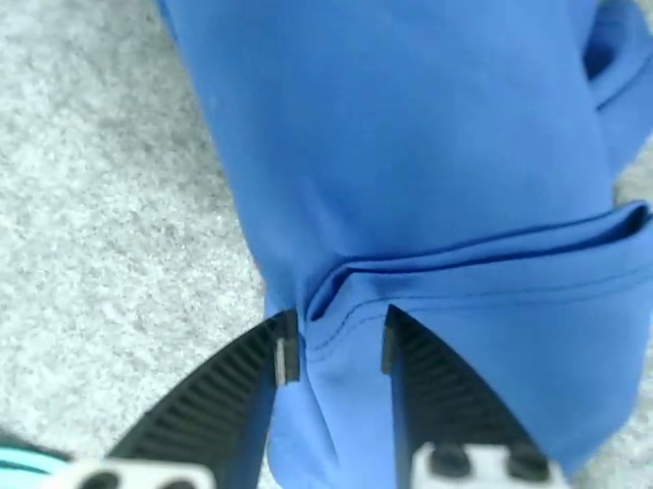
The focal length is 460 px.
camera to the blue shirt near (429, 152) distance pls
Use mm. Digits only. 128
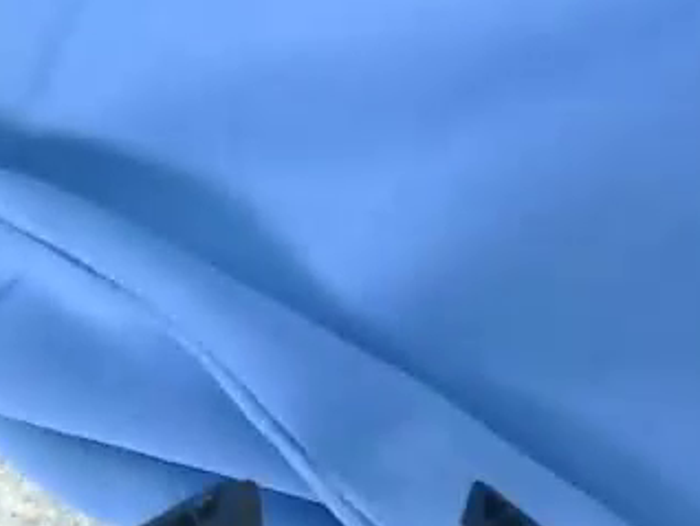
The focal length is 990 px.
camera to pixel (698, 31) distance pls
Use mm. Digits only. 139
